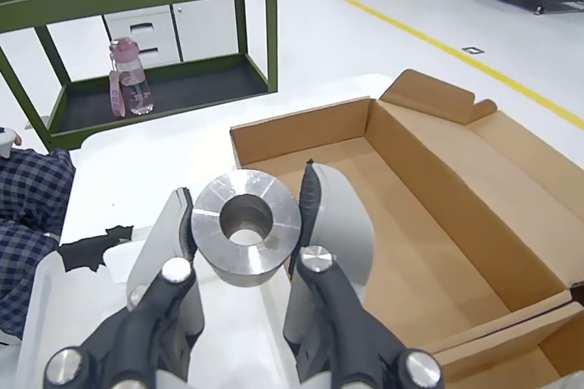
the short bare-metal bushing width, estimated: 3.9cm
